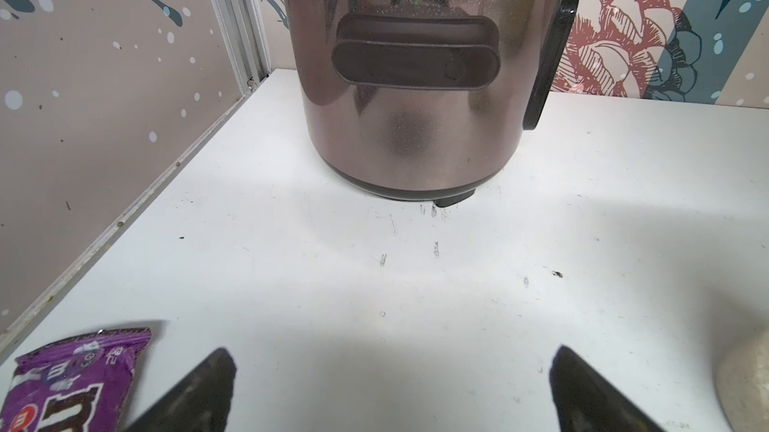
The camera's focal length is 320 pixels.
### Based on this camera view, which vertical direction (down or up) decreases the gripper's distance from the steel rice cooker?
up

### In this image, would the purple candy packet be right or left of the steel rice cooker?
left

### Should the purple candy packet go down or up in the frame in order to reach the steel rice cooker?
up

